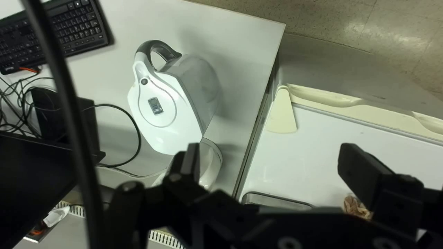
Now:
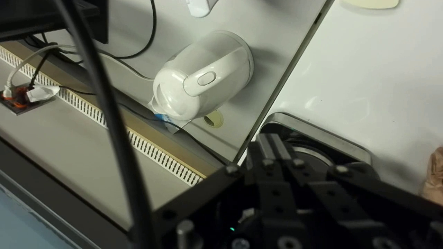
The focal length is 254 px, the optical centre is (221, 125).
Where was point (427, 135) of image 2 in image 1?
[339, 189]
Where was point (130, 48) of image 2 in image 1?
[122, 157]
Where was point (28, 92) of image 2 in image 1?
[45, 219]
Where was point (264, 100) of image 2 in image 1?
[235, 175]
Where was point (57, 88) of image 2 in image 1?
[68, 207]
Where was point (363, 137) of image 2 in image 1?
[305, 196]
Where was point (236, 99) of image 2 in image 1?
[215, 179]
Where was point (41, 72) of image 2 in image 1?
hidden
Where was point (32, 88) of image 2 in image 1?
[47, 214]
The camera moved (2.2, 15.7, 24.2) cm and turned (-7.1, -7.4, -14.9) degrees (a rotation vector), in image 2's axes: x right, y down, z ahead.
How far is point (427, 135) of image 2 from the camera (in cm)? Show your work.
In image 1: (339, 189)
Lens distortion: small
Corrected for the turn = (339, 189) rotated by (7.1, 7.4, 14.9) degrees = (359, 193)
Shift in x = 359 - 427 = -68 px
Pixels from centre = 359 - 221 = 138 px
Depth = (focal length * move right - pixels from centre * move ahead) / shift = (254 * 2.2 - 138 * 24.2) / (-68) = (558.8 - 3339.6) / (-68) = -2780.8 / (-68) = 40.9 cm
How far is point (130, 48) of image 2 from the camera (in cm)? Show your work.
In image 1: (122, 157)
Lens distortion: small
Corrected for the turn = (122, 157) rotated by (7.1, 7.4, 14.9) degrees = (157, 104)
Shift in y = 104 - 48 = 56 px
Pixels from centre = 104 - 125 = -21 px
Depth = (focal length * move down - pixels from centre * move ahead) / shift = (254 * 15.7 - (-21) * 24.2) / 56 = (3987.8 - (-508.2)) / 56 = 4496 / 56 = 80.3 cm
